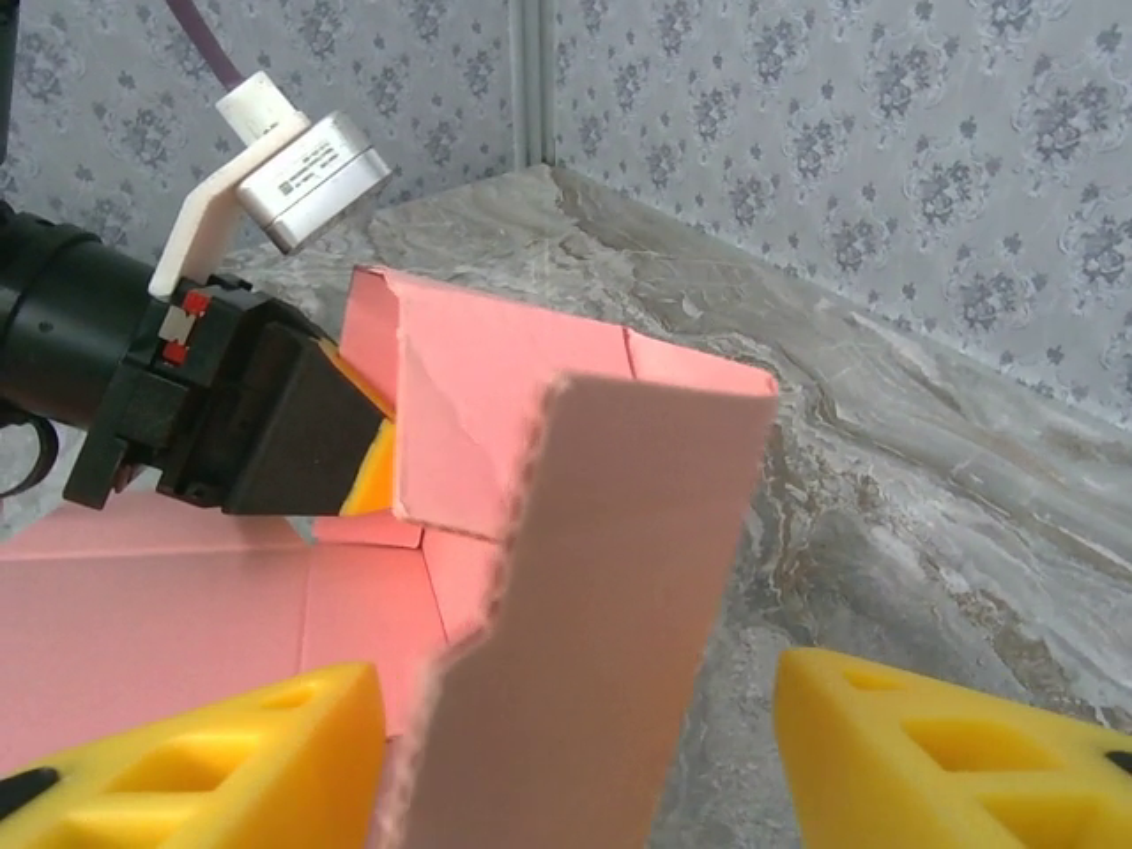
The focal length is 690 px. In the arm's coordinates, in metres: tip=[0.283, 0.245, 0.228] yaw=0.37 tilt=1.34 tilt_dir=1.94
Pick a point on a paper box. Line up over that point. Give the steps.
Paper box: pixel (430, 588)
Going straight down, the gripper lands: below the image
Offset right in the image ≈ -0.046 m
Offset up in the image ≈ 0.100 m
Image right, in the arm's axes = (cos(yaw), sin(yaw)) = (cos(0.37), sin(0.37)) = (0.932, 0.362)
Image up, in the arm's axes = (-sin(yaw), cos(yaw)) = (-0.362, 0.932)
Move = offset right × image right + offset up × image up = -0.046 × (0.932, 0.362) + 0.100 × (-0.362, 0.932) = (-0.079, 0.077) m
New position = tip + move = (0.283, 0.245) + (-0.079, 0.077) = (0.204, 0.322) m
Length of the move = √((-0.079)² + 0.077²) = 0.110 m
Already lined up (within 0.02 m)? 0.110 ≥ 0.02, so no
